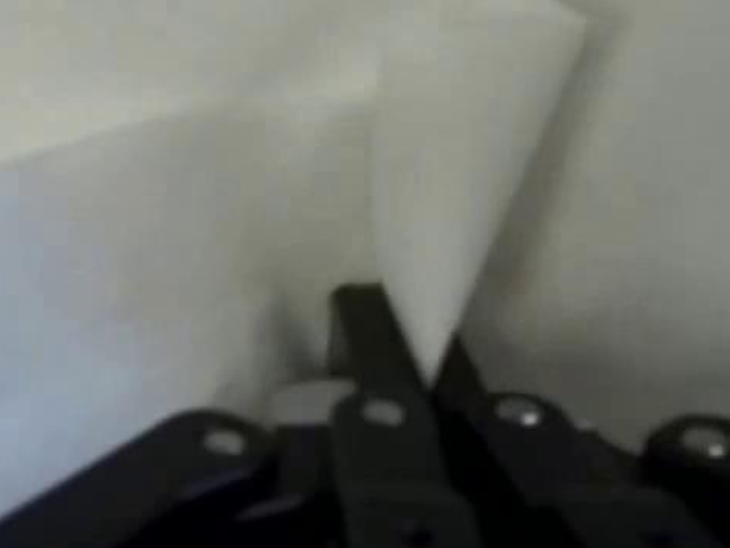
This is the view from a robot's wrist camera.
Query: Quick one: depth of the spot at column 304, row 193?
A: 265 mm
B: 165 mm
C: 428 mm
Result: B
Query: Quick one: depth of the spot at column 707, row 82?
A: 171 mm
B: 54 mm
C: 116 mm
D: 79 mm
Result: A
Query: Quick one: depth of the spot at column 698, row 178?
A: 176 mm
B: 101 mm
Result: A
